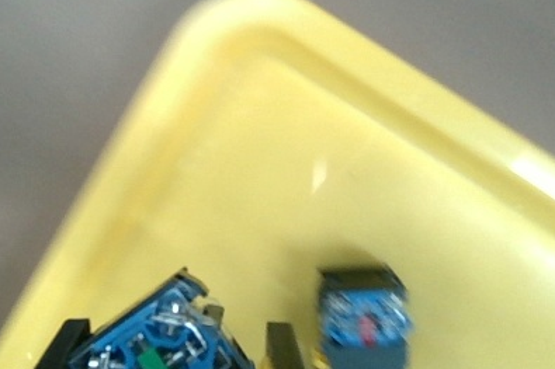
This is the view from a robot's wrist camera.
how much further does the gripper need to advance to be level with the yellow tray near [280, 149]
83 mm from the fingertips.
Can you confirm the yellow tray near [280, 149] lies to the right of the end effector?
yes
